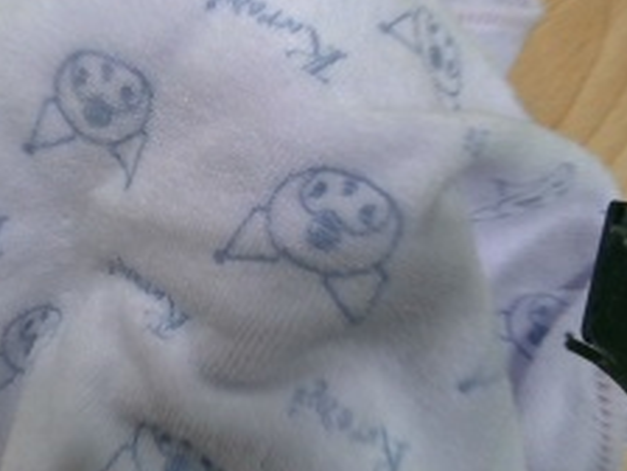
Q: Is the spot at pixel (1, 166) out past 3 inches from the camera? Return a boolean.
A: true
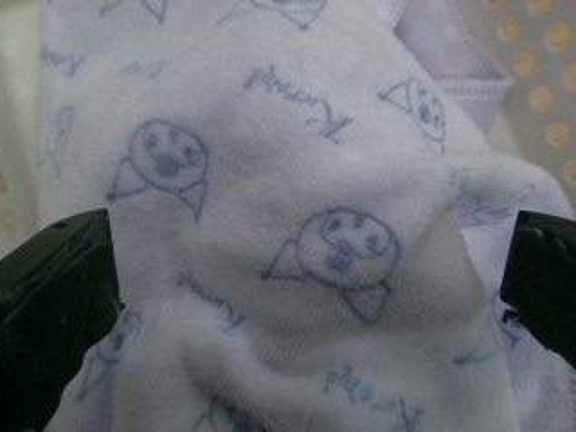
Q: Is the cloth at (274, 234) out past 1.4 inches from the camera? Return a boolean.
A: true
